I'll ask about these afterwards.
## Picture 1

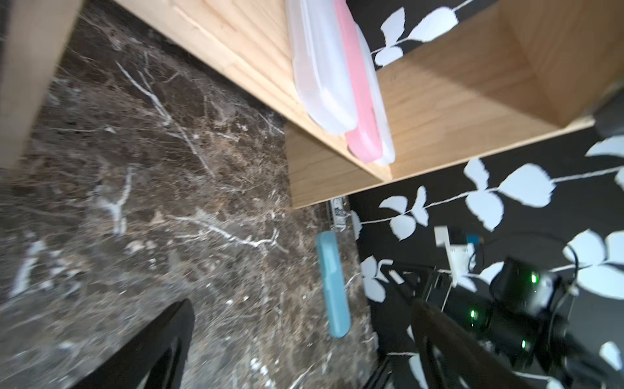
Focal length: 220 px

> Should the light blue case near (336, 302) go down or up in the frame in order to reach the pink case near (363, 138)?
up
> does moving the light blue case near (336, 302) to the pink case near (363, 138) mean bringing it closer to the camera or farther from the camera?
closer
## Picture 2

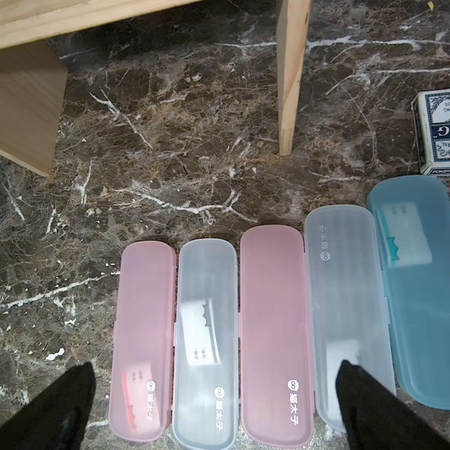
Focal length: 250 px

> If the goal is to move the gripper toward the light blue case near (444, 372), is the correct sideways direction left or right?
right
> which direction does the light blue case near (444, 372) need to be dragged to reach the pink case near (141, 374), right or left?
left
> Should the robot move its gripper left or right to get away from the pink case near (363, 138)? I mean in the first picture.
left
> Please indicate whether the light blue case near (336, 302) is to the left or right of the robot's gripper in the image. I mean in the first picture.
right
